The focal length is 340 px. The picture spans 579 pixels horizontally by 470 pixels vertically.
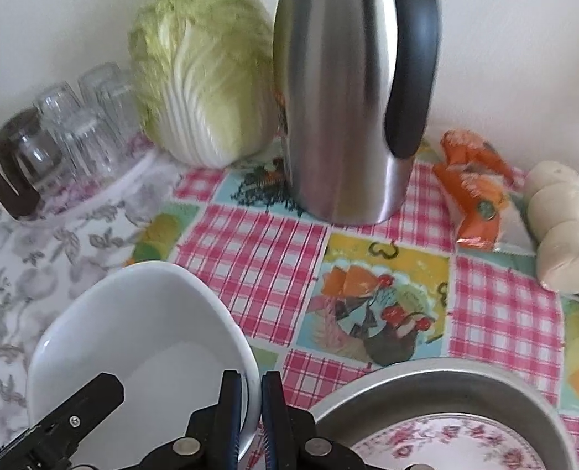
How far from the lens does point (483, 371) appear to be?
0.557 ft

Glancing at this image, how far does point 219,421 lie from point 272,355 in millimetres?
166

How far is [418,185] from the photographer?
0.352m

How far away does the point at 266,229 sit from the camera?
320 millimetres

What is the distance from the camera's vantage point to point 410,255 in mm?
294

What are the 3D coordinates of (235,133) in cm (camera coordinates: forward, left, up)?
(31.8, 4.9, 10.0)

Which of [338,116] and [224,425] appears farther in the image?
[338,116]

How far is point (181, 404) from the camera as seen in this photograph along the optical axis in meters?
0.152

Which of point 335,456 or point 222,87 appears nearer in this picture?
point 335,456

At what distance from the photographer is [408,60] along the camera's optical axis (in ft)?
0.493

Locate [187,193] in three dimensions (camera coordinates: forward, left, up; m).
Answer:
(0.357, 0.109, 0.047)

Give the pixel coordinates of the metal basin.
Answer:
[561,432]

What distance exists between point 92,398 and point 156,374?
0.046 meters

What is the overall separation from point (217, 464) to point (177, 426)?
3.89 inches

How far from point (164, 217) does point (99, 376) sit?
8.81 inches

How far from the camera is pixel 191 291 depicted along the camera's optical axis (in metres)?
0.139

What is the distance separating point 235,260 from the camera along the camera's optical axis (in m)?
0.295
